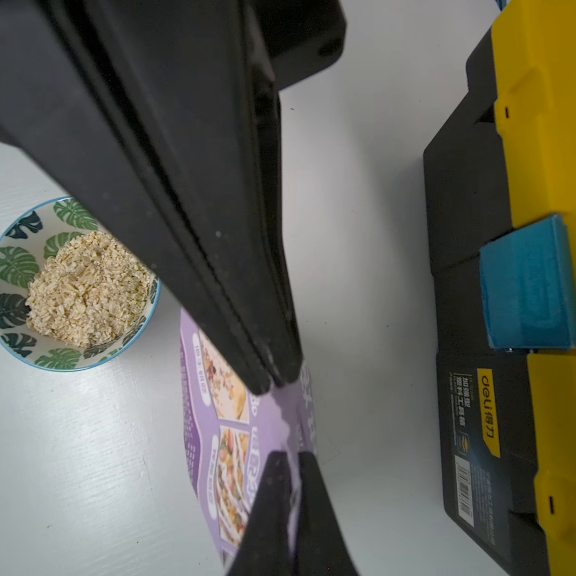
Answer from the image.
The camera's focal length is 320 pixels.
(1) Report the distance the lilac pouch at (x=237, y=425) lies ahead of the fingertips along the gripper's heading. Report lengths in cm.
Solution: It's 2.7 cm.
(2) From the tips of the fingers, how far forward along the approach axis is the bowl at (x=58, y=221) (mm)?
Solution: About 186 mm.
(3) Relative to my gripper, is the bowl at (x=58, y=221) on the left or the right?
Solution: Confirmed: left.
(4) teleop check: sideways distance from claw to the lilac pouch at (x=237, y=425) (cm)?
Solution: It comes to 2.1 cm left.
